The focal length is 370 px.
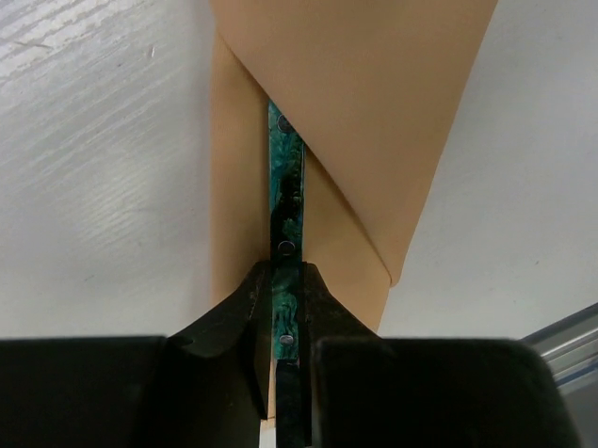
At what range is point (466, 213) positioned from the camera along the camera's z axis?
18.0 cm

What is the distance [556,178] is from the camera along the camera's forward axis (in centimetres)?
17.9

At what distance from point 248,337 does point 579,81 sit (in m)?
0.168

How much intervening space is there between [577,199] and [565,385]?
0.230 meters

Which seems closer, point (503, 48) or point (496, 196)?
point (503, 48)

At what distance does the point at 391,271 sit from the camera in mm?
186

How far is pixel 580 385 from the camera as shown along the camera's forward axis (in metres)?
0.334

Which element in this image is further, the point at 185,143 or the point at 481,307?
the point at 481,307

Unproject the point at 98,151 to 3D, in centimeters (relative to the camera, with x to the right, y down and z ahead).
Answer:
(-6.8, -2.5, 12.4)

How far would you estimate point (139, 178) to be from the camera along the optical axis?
133 mm

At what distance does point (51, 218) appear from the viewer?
0.134m

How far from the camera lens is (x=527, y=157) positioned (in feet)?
0.550

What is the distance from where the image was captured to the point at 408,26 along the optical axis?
121 mm

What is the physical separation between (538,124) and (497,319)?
0.451 ft

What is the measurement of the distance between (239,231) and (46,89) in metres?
0.076

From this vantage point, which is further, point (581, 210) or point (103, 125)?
point (581, 210)

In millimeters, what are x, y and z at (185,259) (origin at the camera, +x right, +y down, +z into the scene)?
(-48, 15, 158)

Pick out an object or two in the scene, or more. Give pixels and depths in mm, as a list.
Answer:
- case [374, 91]: 130 mm
- green-handled utensil [284, 185]: 130 mm
